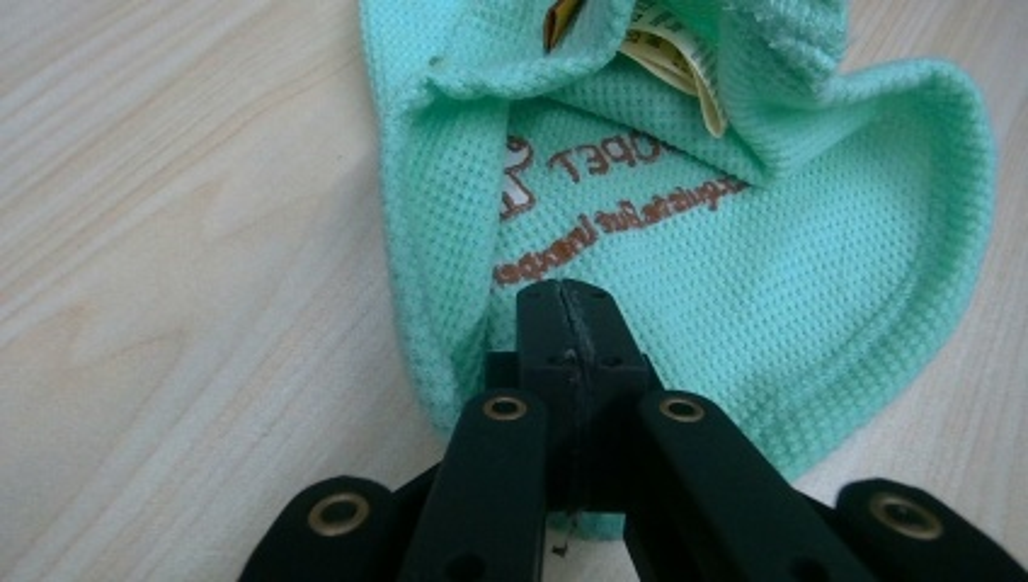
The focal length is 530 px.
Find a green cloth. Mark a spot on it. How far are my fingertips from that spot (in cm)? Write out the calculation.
Where the fingertips would meet: pixel (559, 326), depth ≈ 11.4 cm
Green cloth: pixel (728, 243), depth ≈ 10.6 cm
Ahead = object depth - fingertip depth = 10.6 - 11.4 = -0.8 cm
Right of the fingertips ≈ 3.4 cm
Down from the fingertips ≈ -1.7 cm
Straight-line distance = √(ahead² + right² + down²) = √((-0.8)² + 3.4² + (-1.7)²) = 3.9 cm
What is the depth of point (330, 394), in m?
0.110
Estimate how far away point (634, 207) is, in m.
0.108
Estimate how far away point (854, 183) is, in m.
0.113
